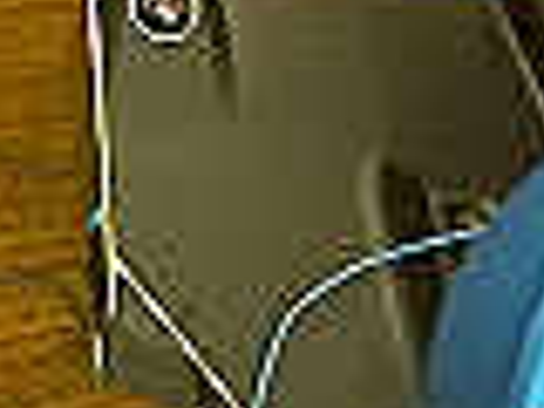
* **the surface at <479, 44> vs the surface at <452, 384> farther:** surface at <479, 44>
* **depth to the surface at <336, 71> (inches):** 19.2
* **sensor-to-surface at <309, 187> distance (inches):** 17.8
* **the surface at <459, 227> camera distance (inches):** 17.4
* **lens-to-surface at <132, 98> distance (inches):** 17.7
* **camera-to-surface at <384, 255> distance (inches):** 17.2
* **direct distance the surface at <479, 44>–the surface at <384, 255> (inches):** 10.8
